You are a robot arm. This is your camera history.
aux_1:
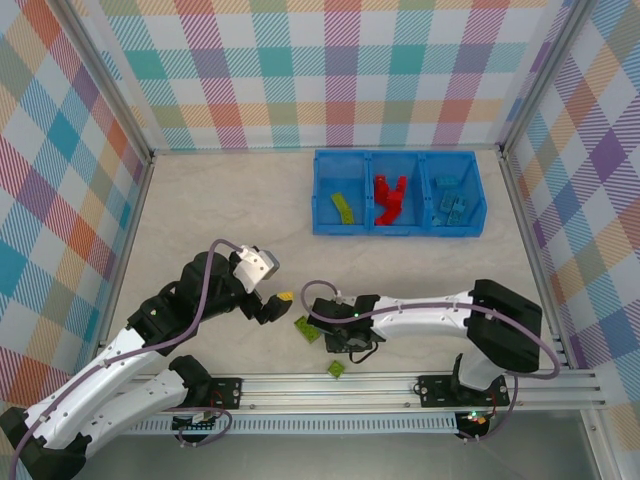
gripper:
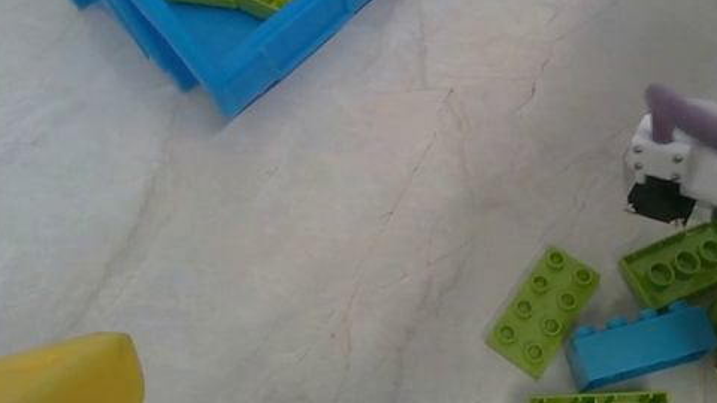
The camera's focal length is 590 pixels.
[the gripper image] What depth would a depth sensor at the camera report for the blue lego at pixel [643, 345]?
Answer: The blue lego at pixel [643, 345] sits about 26.6cm away.
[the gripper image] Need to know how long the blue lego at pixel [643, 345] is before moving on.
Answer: 6.8cm, roughly.
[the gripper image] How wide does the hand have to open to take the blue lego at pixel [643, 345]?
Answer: My estimate is 2.5cm.
